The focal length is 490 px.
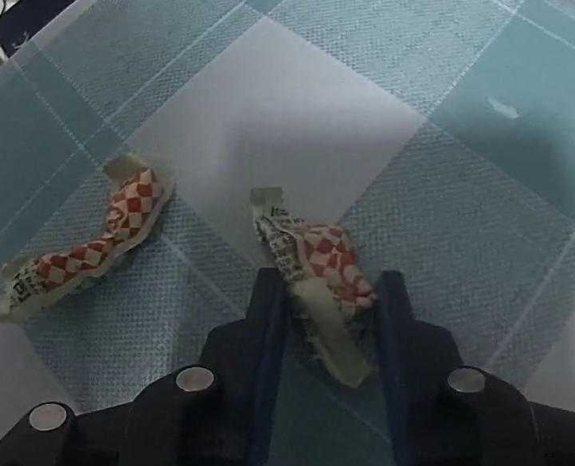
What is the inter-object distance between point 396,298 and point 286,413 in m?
0.045

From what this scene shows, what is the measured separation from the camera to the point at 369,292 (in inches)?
4.83

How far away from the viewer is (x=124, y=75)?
170mm

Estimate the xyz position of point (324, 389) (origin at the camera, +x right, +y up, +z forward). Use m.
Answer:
(0.009, -0.042, 0.126)

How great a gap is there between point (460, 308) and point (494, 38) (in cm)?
9.6

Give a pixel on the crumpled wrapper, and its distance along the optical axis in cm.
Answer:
(315, 257), 12.5 cm

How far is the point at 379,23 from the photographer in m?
0.161

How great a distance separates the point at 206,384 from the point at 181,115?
4.10 inches

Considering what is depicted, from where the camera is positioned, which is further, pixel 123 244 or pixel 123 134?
pixel 123 134

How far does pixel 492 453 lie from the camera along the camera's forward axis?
6.3 centimetres

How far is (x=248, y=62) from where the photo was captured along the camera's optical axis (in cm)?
16.3

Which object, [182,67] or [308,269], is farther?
[182,67]

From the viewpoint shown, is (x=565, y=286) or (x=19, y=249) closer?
(x=565, y=286)

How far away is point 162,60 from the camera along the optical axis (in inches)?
6.67

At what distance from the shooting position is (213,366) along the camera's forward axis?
9.2 centimetres

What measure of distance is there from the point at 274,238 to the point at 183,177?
41 millimetres

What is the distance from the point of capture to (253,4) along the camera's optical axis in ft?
0.566

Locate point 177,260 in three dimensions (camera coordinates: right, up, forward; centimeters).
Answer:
(-3.3, -0.9, 14.4)
